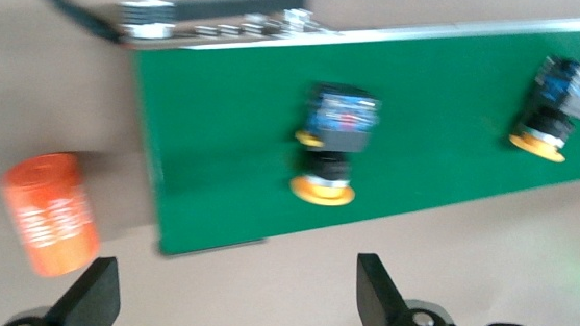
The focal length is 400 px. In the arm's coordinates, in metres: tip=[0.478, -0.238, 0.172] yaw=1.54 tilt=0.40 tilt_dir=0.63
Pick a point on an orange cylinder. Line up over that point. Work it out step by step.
Orange cylinder: at (41, 187)
Where the gripper would land: (205, 141)
Error right in the picture ≈ -0.112 m
Error up in the picture ≈ -0.031 m
Picture right, in the arm's axes = (cos(yaw), sin(yaw)) = (cos(1.54), sin(1.54)) = (0.031, 1.000)
Picture up, in the arm's axes = (-sin(yaw), cos(yaw)) = (-1.000, 0.031)
Move = error right × picture right + error up × picture up = -0.112 × (0.031, 1.000) + (-0.031) × (-1.000, 0.031) = (0.028, -0.113) m
Goal = tip + move = (0.478, -0.238) + (0.028, -0.113) = (0.506, -0.351) m
Length of the move = √(0.028² + (-0.113)²) = 0.116 m
Lined up already (within 0.02 m)? 0.116 ≥ 0.02, so no
